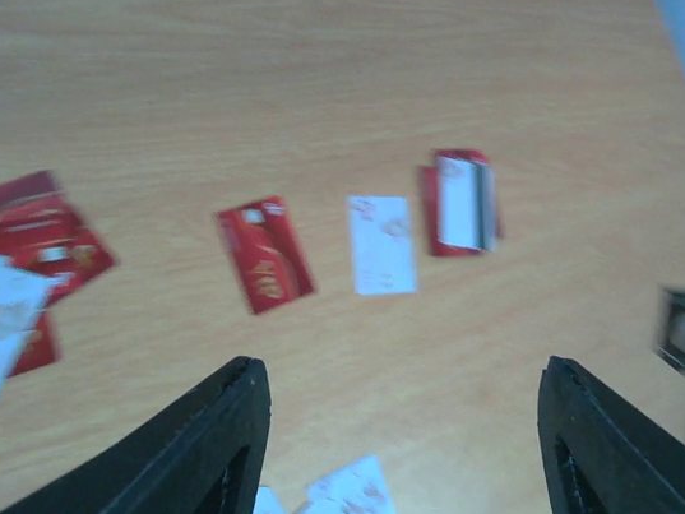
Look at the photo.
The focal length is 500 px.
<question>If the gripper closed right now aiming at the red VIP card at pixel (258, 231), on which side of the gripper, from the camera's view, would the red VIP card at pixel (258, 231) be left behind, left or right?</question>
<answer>Left.</answer>
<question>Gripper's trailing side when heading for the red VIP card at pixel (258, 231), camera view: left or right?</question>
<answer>Right.</answer>
